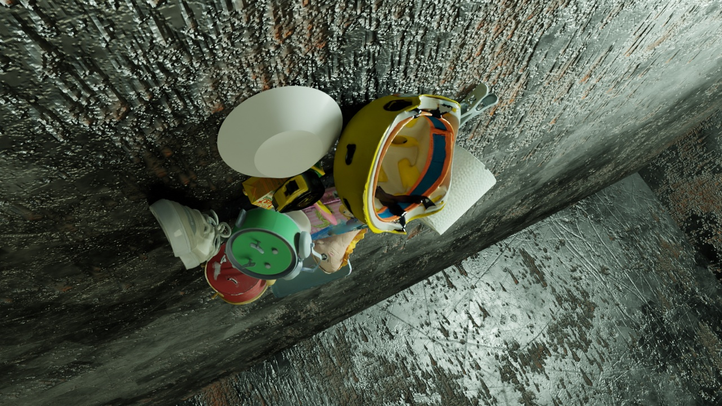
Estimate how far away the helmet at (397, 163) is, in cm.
78.6
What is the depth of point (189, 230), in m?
0.76
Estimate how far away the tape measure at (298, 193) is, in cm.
80.9
